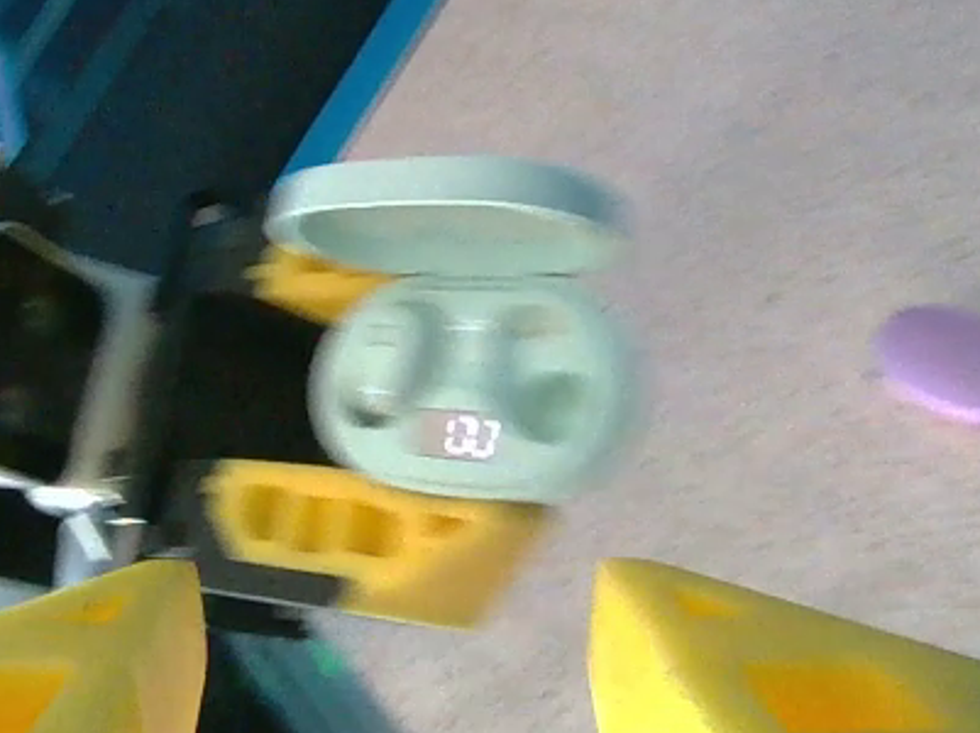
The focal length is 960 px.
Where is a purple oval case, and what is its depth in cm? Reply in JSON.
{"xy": [949, 360], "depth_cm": 39.1}
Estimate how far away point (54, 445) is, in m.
0.183
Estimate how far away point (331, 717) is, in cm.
54.8
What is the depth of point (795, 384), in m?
0.456
